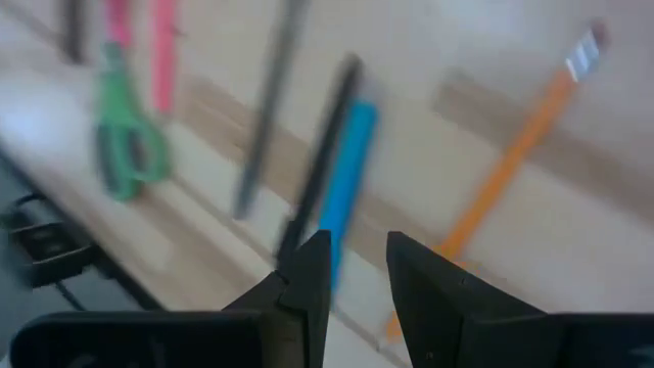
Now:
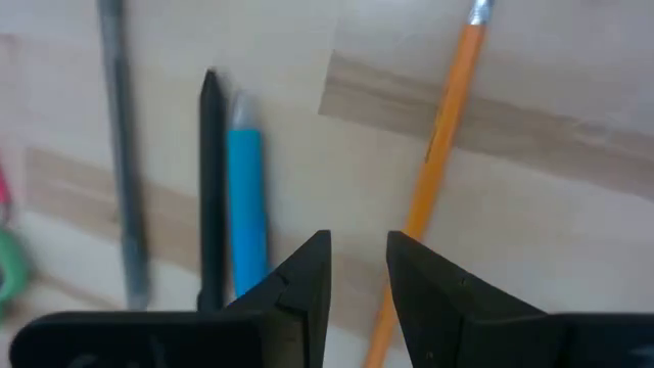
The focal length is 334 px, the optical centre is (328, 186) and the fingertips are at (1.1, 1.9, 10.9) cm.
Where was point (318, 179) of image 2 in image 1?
[410, 157]
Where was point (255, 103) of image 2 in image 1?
[381, 88]
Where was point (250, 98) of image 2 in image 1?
[378, 83]
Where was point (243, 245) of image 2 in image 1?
[338, 189]
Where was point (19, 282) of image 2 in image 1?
[158, 172]
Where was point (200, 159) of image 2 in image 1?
[323, 117]
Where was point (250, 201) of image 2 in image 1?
[354, 158]
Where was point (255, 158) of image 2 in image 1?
[368, 128]
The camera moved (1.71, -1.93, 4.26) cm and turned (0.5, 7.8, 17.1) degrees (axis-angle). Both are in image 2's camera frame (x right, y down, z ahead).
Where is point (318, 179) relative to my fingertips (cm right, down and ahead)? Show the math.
Same point in image 1: (410, 157)
Lens distortion: small
Without the rotation = (410, 157) rotated by (-0.5, -7.8, -17.1) degrees = (352, 145)
Disparity in x = 352 - 318 = 34 px
Pixels from centre = 352 - 328 = 24 px
Depth = (focal length * move right - pixels from centre * move ahead) / disparity = (334 * 1.71 - 24 * 4.26) / 34 = (571.14 - 102.24) / 34 = 468.9 / 34 = 13.8 cm
Right of the camera = (x - centre x) * depth / focal length = (318 - 328) * 13.8 / 334 = -0.4 cm
Down from the camera = (y - centre y) * depth / focal length = (179 - 186) * 13.8 / 334 = -0.3 cm
Offset = (right, down, depth) - fingertips = (-0.4, -0.3, 13.8) - (1.1, 1.9, 10.9) = (-1.5, -2.2, 2.9) cm
Between the fingers? no
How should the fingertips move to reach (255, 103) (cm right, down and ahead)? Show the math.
Same point in image 1: (381, 88)
Lens distortion: small
Without the rotation = (381, 88) rotated by (-0.5, -7.8, -17.1) degrees = (305, 87)
Disparity in x = 305 - 255 = 50 px
Pixels from centre = 305 - 328 = -23 px
Depth = (focal length * move right - pixels from centre * move ahead) / disparity = (334 * 1.71 - (-23) * 4.26) / 50 = (571.14 - (-97.98)) / 50 = 669.12 / 50 = 13.4 cm
Right of the camera = (x - centre x) * depth / focal length = (255 - 328) * 13.4 / 334 = -2.9 cm
Down from the camera = (y - centre y) * depth / focal length = (103 - 186) * 13.4 / 334 = -3.3 cm
Offset = (right, down, depth) - fingertips = (-2.9, -3.3, 13.4) - (1.1, 1.9, 10.9) = (-4.0, -5.2, 2.5) cm
Between the fingers? no
